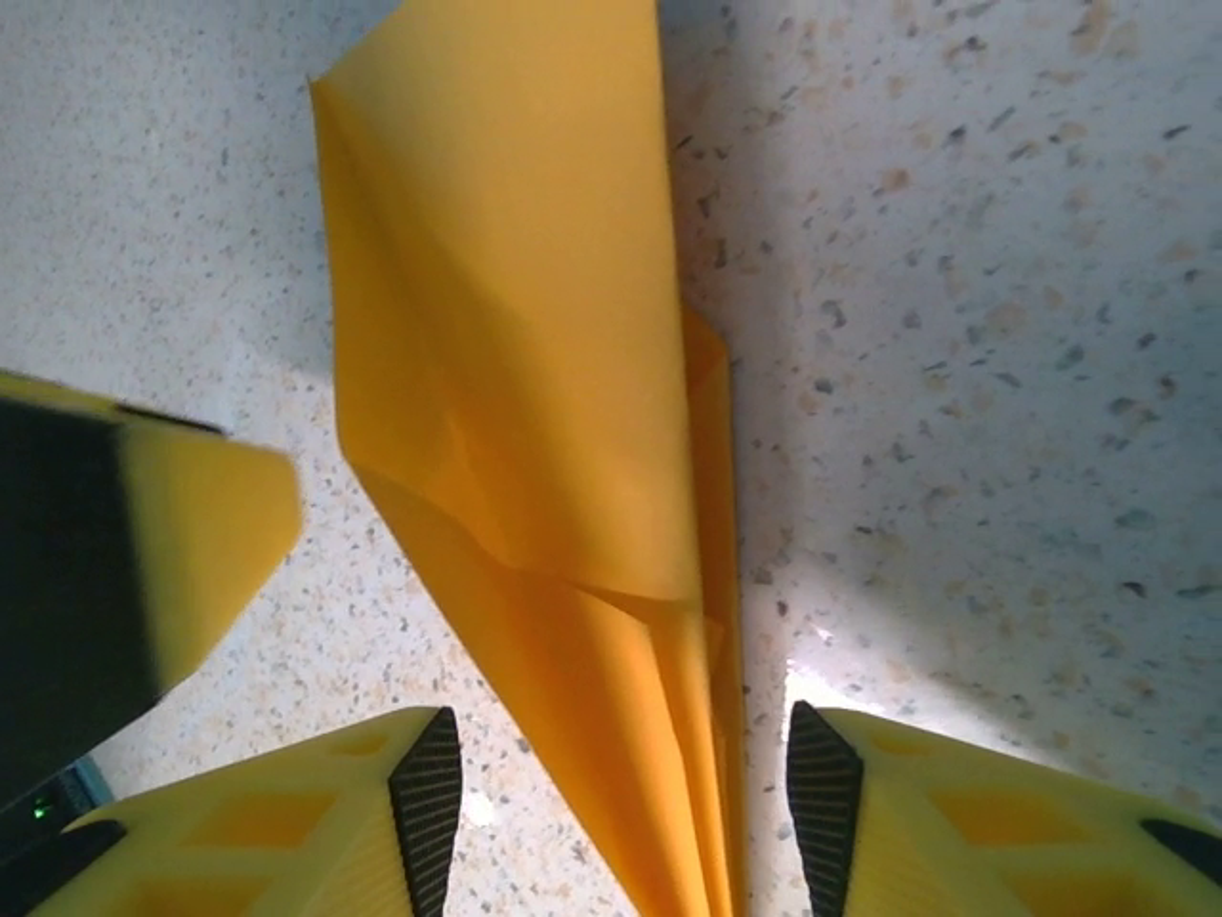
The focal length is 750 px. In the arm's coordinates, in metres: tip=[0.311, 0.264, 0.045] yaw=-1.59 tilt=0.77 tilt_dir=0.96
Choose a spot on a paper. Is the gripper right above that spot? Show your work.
Paper: pixel (537, 383)
Where the gripper would land: (767, 667)
Error right in the image ~ -0.049 m
Error up in the image ~ 0.048 m
Image right, in the arm's axes = (cos(yaw), sin(yaw)) = (cos(-1.59), sin(-1.59)) = (-0.019, -1.000)
Image up, in the arm's axes = (-sin(yaw), cos(yaw)) = (1.000, -0.019)
Move = error right * image right + error up * image up = -0.049 * (-0.019, -1.000) + 0.048 * (1.000, -0.019) = (0.049, 0.048) m
Goal = tip + move = (0.311, 0.264) + (0.049, 0.048) = (0.360, 0.312) m
Distance to move = sqrt(0.049**2 + 0.048**2) = 0.069 m
Lined up (within 0.02 m)? 0.069 >= 0.02, so no
